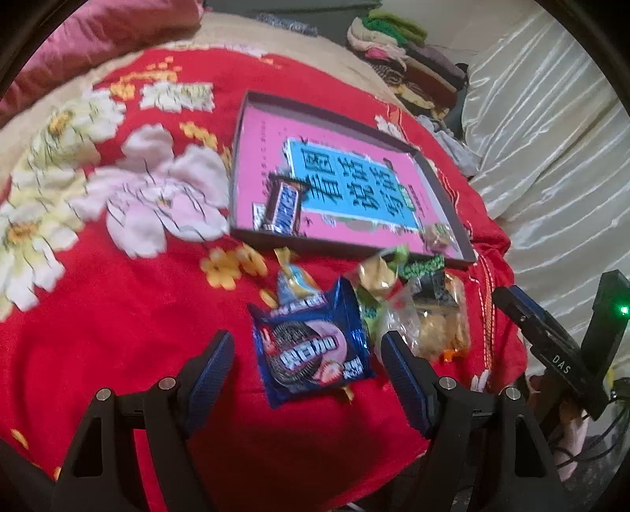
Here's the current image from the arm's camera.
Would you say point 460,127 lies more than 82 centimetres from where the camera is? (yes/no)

Yes.

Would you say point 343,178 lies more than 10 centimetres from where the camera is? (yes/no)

Yes.

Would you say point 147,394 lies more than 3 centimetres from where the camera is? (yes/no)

Yes.

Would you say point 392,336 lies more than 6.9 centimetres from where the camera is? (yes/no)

Yes.

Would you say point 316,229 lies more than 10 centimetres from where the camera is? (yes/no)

Yes.

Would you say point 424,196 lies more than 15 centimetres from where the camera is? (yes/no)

Yes.

